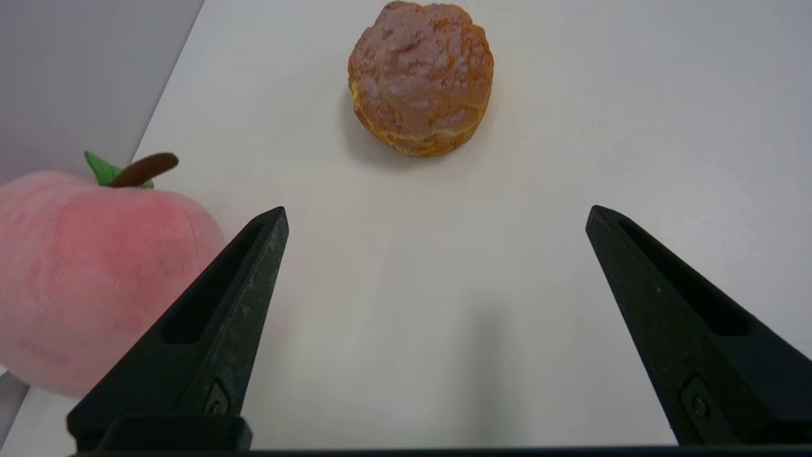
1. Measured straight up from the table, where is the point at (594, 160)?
0.0 centimeters
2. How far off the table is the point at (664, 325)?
10.9 centimeters
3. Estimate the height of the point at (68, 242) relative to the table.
8.5 centimeters
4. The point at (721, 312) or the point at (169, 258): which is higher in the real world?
the point at (721, 312)
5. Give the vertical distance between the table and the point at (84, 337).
6.9 centimeters
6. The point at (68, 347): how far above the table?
6.9 centimeters
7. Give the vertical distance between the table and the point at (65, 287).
8.1 centimeters
